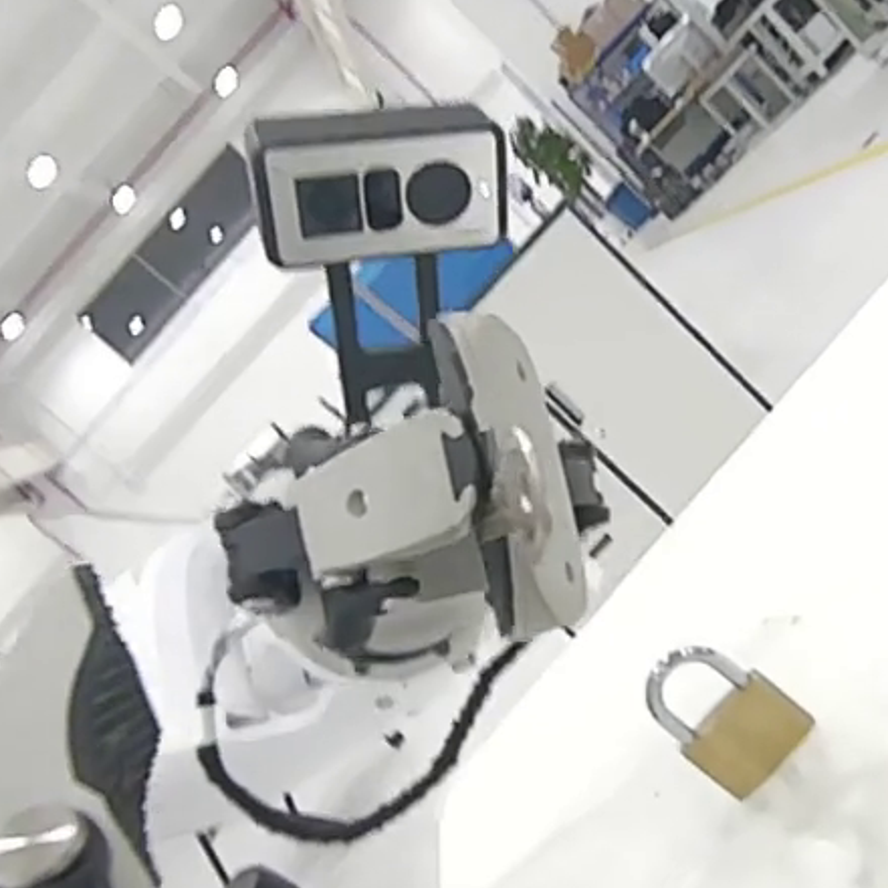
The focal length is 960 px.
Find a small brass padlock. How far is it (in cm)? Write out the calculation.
Pixel: (753, 727)
Edge pixels: (684, 757), (753, 675)
Size in pixels = sqrt((753 - 684)^2 + (757 - 675)^2) = 107 px
Actual size ≈ 4.3 cm
Distance = focal length * actual size / size in pixels = 960 * 4.3 / 107 = 38.6 cm
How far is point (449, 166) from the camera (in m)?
0.256
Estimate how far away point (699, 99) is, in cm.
624.5
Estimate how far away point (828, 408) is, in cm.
58.6
